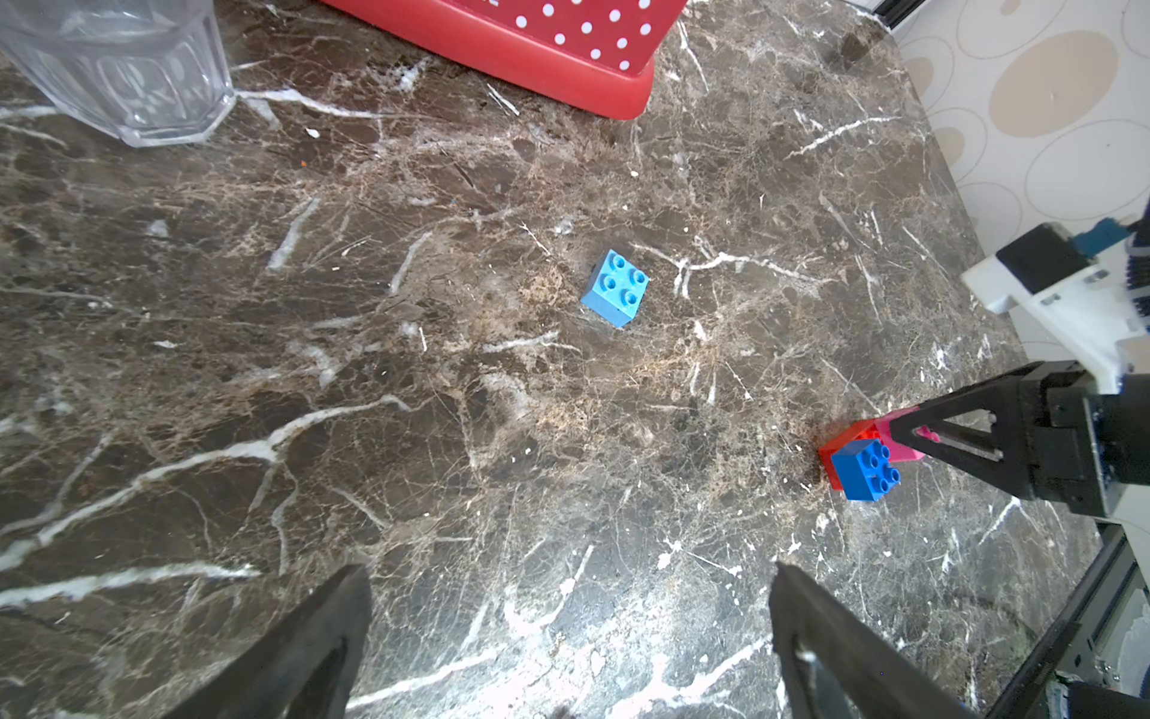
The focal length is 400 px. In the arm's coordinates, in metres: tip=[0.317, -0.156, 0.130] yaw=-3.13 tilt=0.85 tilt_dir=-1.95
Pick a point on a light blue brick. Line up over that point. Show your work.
Light blue brick: at (616, 288)
Going straight down, the gripper lands at: (473, 537)
Gap right in the picture ≈ 0.074 m
Gap up in the picture ≈ 0.132 m
Picture right, in the arm's axes = (cos(yaw), sin(yaw)) = (cos(-3.13), sin(-3.13)) = (-1.000, -0.012)
Picture up, in the arm's axes = (-sin(yaw), cos(yaw)) = (0.012, -1.000)
Move = gap right * picture right + gap up * picture up = 0.074 * (-1.000, -0.012) + 0.132 * (0.012, -1.000) = (-0.072, -0.133) m
New position = tip + move = (0.317, -0.156) + (-0.072, -0.133) = (0.245, -0.289) m
Distance to move = sqrt((-0.072)^2 + (-0.133)^2) = 0.151 m
Lined up already (within 0.02 m)? 0.151 >= 0.02, so no
